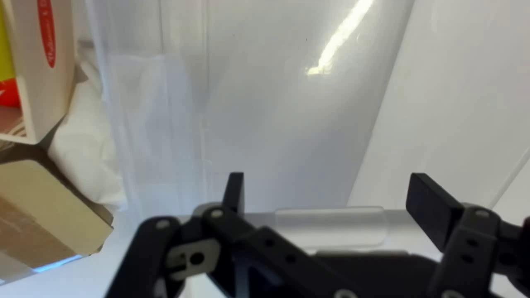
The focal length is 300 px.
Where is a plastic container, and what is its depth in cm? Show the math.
Position in the image: (245, 85)
Endpoints: (108, 108), (378, 108)
Size in the image = 378 − 108 = 270 px
Physical size ≈ 21.3 cm
Depth = focal length × physical size / size in the image = 300 × 21.3 / 270 = 23.7 cm
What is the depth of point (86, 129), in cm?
22.3
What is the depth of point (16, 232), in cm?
23.8
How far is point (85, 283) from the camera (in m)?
0.368
